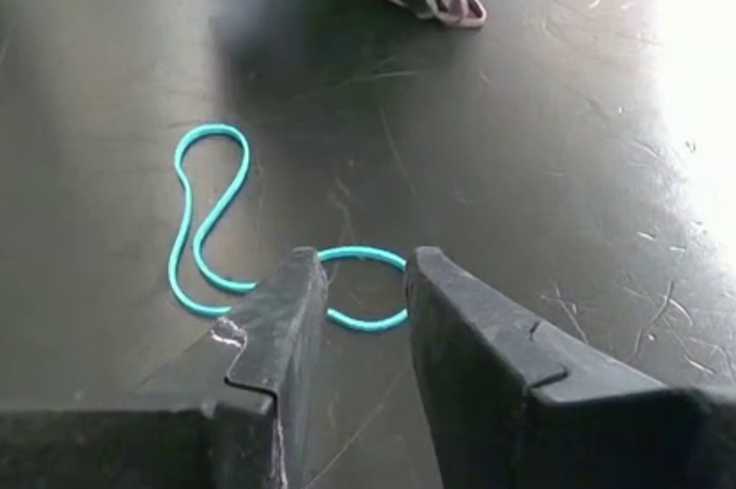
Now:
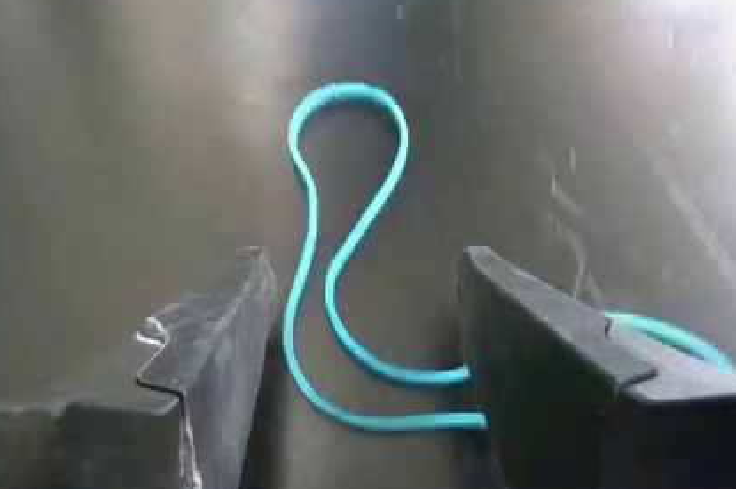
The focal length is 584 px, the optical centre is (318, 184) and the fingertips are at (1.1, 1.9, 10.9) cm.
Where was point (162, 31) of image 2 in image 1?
[87, 93]
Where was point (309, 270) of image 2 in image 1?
[184, 237]
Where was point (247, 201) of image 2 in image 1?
[147, 201]
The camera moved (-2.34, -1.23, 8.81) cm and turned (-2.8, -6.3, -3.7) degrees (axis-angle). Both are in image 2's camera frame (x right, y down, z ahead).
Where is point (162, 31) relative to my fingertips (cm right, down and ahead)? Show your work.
In image 1: (87, 93)
Lens distortion: small
Corrected for the turn = (87, 93) rotated by (2.8, 6.3, 3.7) degrees = (164, 55)
Disparity in y = 55 - 31 = 24 px
Pixels from centre = 55 - 184 = -129 px
Depth = (focal length * move down - pixels from centre * move ahead) / disparity = (584 * (-1.23) - (-129) * 8.81) / 24 = (-718.32 - (-1136.49)) / 24 = 418.17 / 24 = 17.4 cm
Right of the camera = (x - centre x) * depth / focal length = (162 - 318) * 17.4 / 584 = -4.6 cm
Down from the camera = (y - centre y) * depth / focal length = (31 - 184) * 17.4 / 584 = -4.6 cm
From the fingertips = (right, down, depth) - fingertips = (-4.6, -4.6, 17.4) - (1.1, 1.9, 10.9) = (-5.7, -6.5, 6.5) cm
Is that point where the fingertips would close? no
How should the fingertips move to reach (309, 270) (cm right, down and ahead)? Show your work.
In image 1: (184, 237)
Lens distortion: small
Corrected for the turn = (184, 237) rotated by (2.8, 6.3, 3.7) degrees = (248, 201)
Disparity in y = 201 - 270 = -69 px
Pixels from centre = 201 - 184 = 17 px
Depth = (focal length * move down - pixels from centre * move ahead) / disparity = (584 * (-1.23) - 17 * 8.81) / (-69) = (-718.32 - 149.77) / (-69) = -868.09 / (-69) = 12.6 cm
Right of the camera = (x - centre x) * depth / focal length = (309 - 318) * 12.6 / 584 = -0.2 cm
Down from the camera = (y - centre y) * depth / focal length = (270 - 184) * 12.6 / 584 = 1.9 cm
From the fingertips = (right, down, depth) - fingertips = (-0.2, 1.9, 12.6) - (1.1, 1.9, 10.9) = (-1.3, 0.0, 1.7) cm
Is that point where the fingertips would close? no
